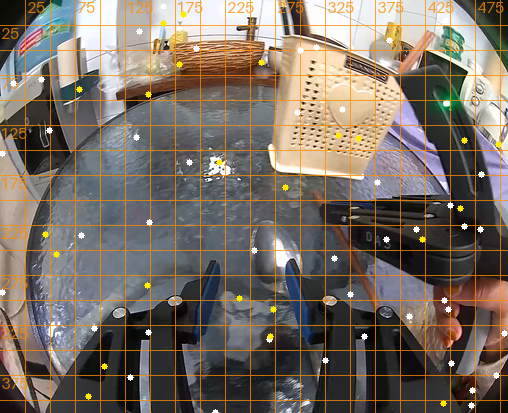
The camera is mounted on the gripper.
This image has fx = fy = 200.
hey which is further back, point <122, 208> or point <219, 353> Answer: point <122, 208>
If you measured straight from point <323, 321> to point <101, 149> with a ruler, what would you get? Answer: 14 in
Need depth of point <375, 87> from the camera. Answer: 5 in
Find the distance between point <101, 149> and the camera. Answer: 9 in
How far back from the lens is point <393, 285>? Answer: 6 in
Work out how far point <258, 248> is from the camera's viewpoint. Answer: 6 in
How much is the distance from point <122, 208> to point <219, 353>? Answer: 7 in
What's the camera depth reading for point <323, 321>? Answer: 3 in
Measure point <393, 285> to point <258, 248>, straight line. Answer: 6 in
